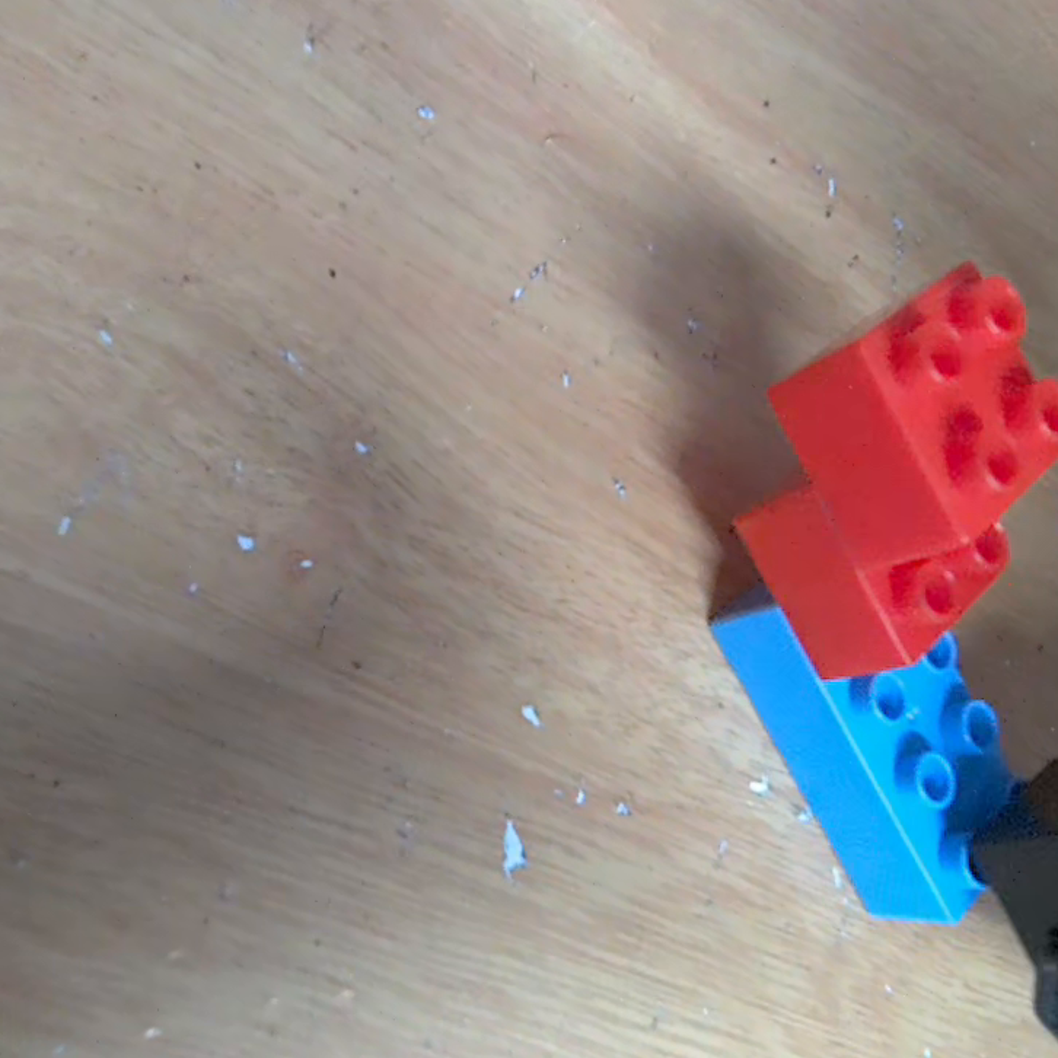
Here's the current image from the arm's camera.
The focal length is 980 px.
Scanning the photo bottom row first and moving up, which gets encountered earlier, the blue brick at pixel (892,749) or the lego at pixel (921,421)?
the blue brick
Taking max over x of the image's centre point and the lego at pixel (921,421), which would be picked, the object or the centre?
the object
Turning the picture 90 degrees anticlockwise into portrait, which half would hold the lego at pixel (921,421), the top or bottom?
top
